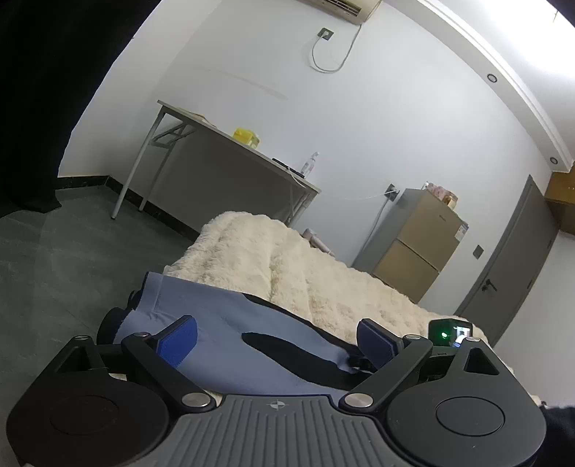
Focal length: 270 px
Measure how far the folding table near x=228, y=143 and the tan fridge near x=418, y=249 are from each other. roughly 115 cm
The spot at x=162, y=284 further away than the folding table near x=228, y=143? no
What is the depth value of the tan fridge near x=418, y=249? roughly 140 cm
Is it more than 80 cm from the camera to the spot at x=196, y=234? yes
